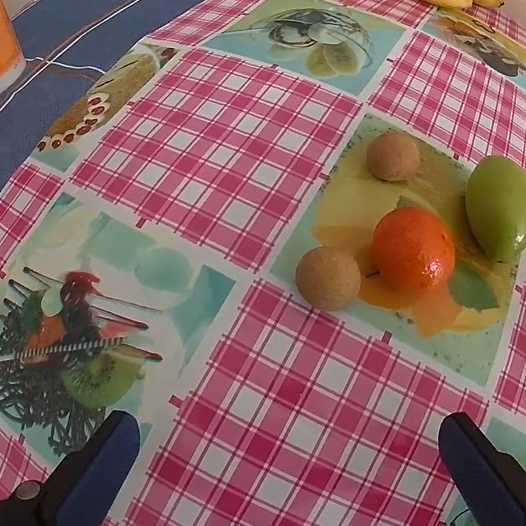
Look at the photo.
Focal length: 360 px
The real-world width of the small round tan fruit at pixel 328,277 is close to 2.5 centimetres.
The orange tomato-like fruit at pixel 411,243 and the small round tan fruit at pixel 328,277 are 3.5 centimetres apart.
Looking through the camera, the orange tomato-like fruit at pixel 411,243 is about 12.9 centimetres away.
